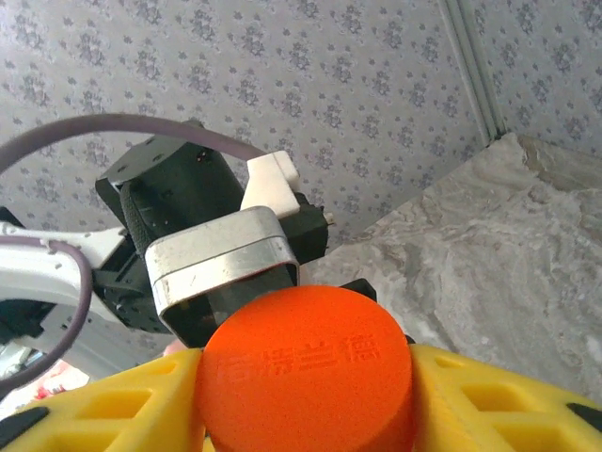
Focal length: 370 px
depth from camera for the orange cap near (306, 363)
Report lengths in mm.

79 mm

Range to the surface at (44, 221)? Report lengths in mm.

693 mm

distance camera the surface at (350, 70)
Report lengths in mm.

704 mm

